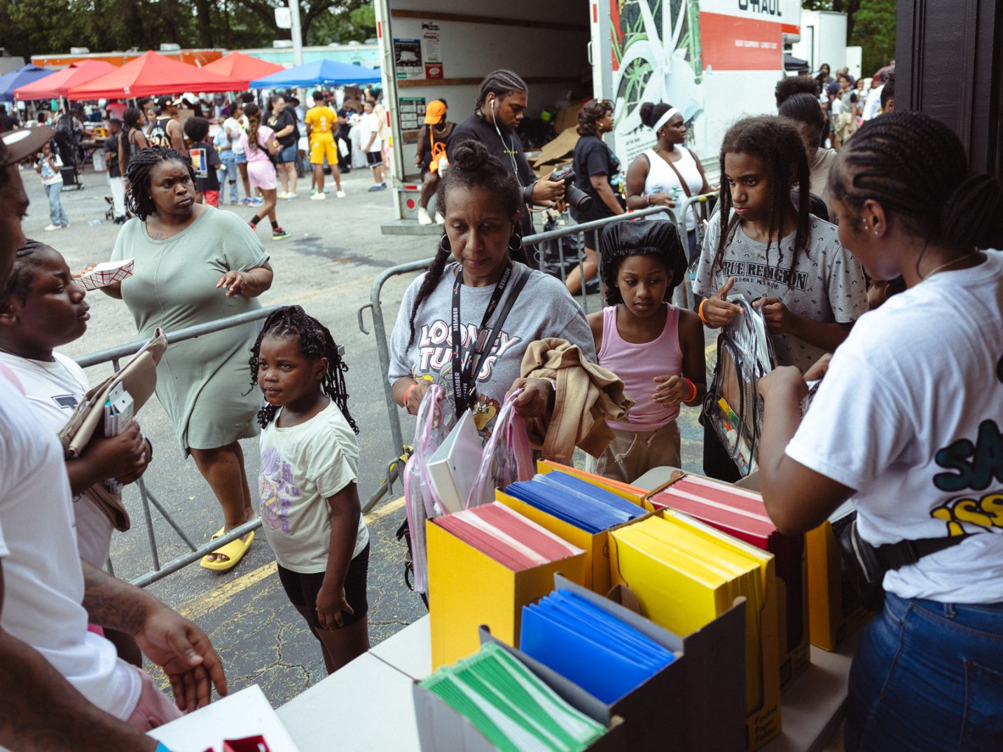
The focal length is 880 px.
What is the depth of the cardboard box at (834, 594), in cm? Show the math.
Opposite edges: (829, 521), (835, 650)
True span ≈ 29.3 cm
Span in the image = √((835 − 829)² + (650 − 521)²) = 129 px
Distance = focal length × true span ÷ span in the image = 880 × 29.3 ÷ 129 = 199.9 cm
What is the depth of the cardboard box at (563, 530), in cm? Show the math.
Opposite edges: (497, 491), (606, 595)
True span ≈ 30.1 cm
Span in the image = √((606 − 497)² + (595 − 491)²) = 151 px
Distance = focal length × true span ÷ span in the image = 880 × 30.1 ÷ 151 = 175.4 cm
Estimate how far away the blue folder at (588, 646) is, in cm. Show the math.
Opposite edges: (524, 607), (645, 682)
True span ≈ 23.7 cm
Span in the image = √((645 − 524)² + (682 − 607)²) = 142 px
Distance = focal length × true span ÷ span in the image = 880 × 23.7 ÷ 142 = 146.9 cm
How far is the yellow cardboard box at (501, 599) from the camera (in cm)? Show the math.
Opposite edges: (428, 577), (585, 577)
True span ≈ 29.9 cm
Span in the image = 585 − 428 = 157 px
Distance = focal length × true span ÷ span in the image = 880 × 29.9 ÷ 157 = 167.6 cm
